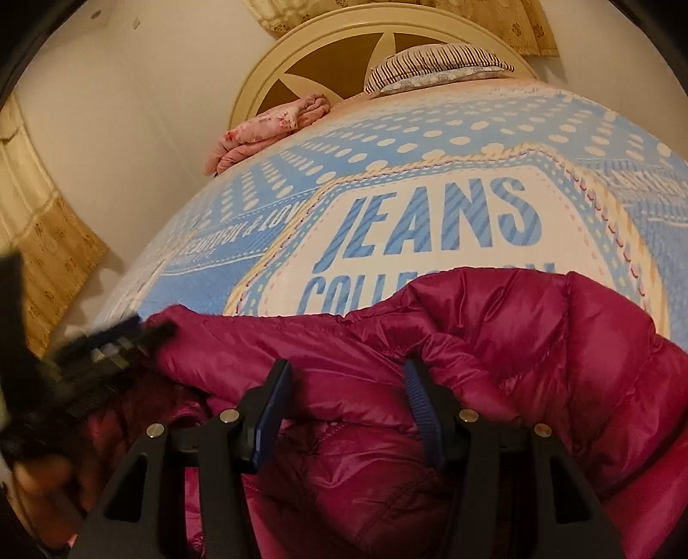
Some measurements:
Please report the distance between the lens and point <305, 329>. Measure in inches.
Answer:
5.1 inches
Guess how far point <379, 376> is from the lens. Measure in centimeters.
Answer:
11.2 centimeters
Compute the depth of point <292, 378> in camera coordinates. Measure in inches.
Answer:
4.4 inches
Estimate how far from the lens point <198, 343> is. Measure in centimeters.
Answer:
13.5 centimeters
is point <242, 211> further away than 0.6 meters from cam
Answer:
no
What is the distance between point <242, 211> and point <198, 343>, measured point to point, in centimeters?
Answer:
33.9 centimeters
